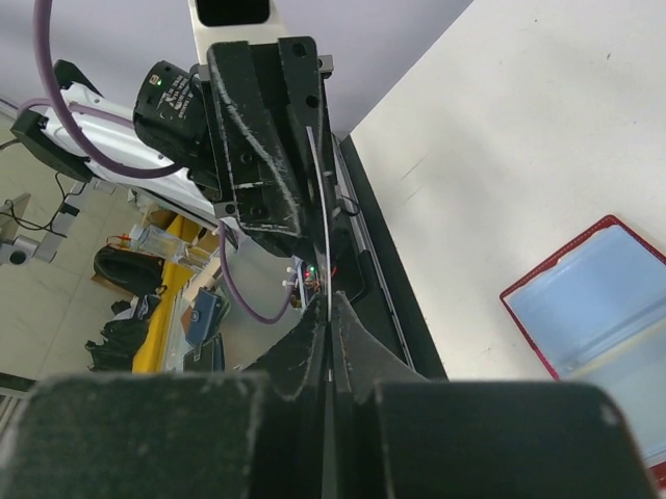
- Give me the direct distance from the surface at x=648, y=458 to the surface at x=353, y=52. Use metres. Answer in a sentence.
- In the real scene, the surface at x=648, y=458 and the surface at x=353, y=52 are separated by 0.685 metres, point to point.
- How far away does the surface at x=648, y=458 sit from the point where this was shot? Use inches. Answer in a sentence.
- Relative to the camera, the surface at x=648, y=458 sits at a depth of 8.8 inches.
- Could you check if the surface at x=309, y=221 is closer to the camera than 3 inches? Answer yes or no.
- No.
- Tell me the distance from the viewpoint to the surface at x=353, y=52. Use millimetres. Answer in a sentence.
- Seen from the camera, the surface at x=353, y=52 lies at a depth of 704 millimetres.
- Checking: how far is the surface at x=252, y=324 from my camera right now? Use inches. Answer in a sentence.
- Measured from the camera, the surface at x=252, y=324 is 25.5 inches away.
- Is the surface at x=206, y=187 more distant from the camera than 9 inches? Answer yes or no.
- Yes.
